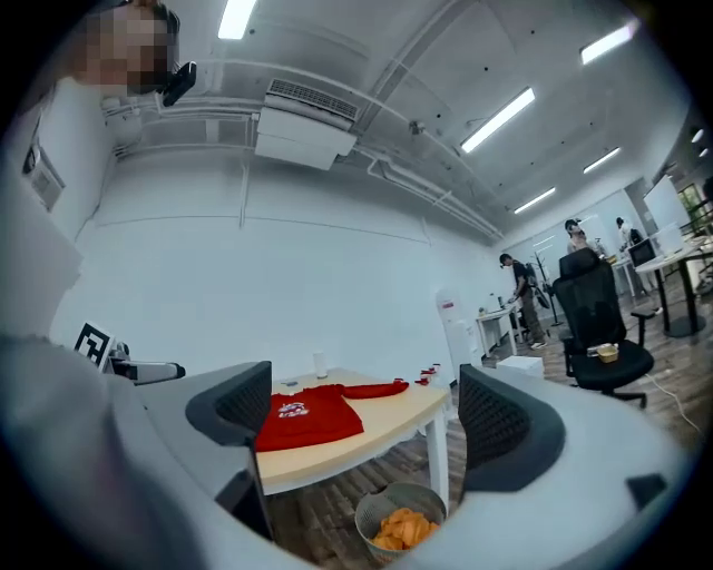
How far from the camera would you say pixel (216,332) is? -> 960mm
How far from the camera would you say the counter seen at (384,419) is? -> 407mm
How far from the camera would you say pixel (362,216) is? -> 2058mm
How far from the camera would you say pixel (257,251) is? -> 1289mm
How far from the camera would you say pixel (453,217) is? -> 3807mm
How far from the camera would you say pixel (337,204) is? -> 1911mm
